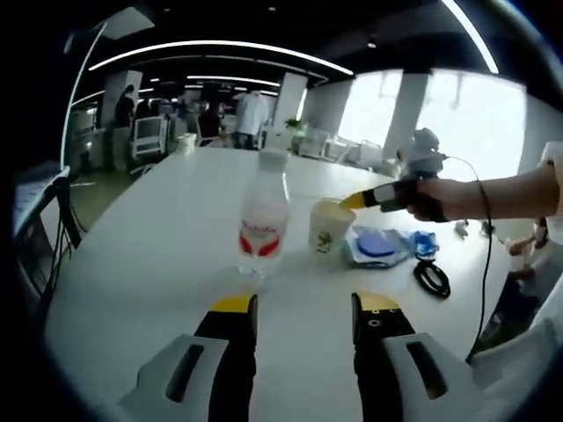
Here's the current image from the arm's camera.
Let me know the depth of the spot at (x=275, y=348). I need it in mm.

~166 millimetres

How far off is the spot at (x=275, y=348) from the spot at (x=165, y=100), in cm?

~360.7 centimetres

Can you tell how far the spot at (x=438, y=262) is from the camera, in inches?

~15.5 inches

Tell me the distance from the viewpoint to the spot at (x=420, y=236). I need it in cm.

~43.5 centimetres

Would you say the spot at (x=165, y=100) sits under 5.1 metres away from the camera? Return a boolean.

true

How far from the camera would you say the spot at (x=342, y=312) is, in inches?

~9.0 inches

